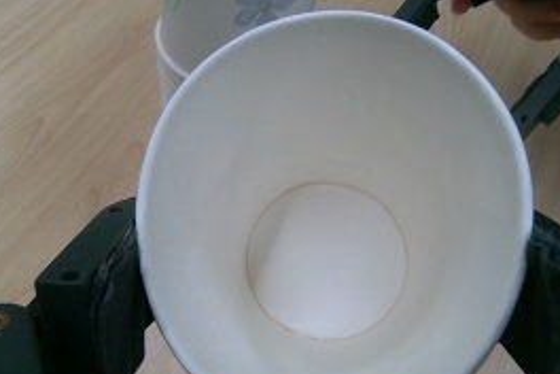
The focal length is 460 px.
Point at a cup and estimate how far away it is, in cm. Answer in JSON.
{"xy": [331, 177], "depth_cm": 13.3}
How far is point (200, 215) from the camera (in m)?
0.104
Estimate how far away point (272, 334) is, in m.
0.112
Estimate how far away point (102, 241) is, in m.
0.081
